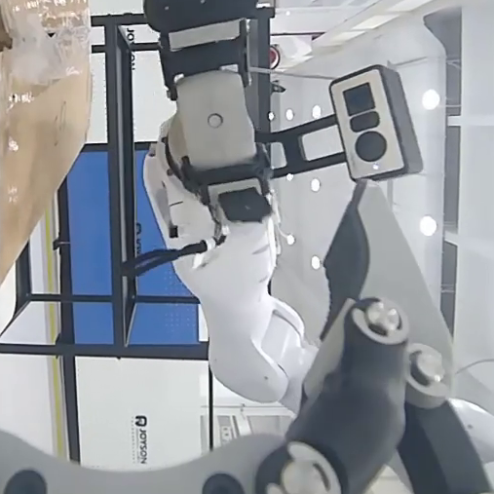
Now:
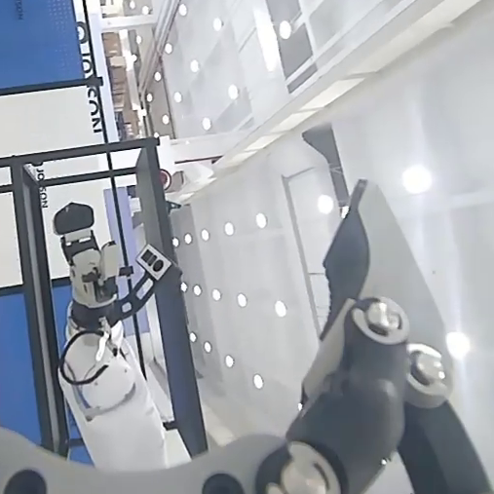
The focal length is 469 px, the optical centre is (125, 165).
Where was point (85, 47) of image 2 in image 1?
out of view
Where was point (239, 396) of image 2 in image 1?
[294, 273]
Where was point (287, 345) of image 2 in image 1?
hidden
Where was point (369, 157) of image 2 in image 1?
out of view
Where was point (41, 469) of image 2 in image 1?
on the gripper
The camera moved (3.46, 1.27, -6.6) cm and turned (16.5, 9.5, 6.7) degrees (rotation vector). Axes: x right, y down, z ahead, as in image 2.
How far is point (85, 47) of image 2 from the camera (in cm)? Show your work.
In image 1: out of view, so can't triangulate
Depth ≈ 350.5 cm
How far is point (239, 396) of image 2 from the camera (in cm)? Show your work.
In image 1: (294, 273)
Lens distortion: small
With the camera's turn undone = (294, 273) rotated by (-16.5, -9.5, -6.7) degrees = (243, 402)
Disparity in y = 402 - 396 = 6 px, too small to triangulate
Depth ≈ 598.8 cm
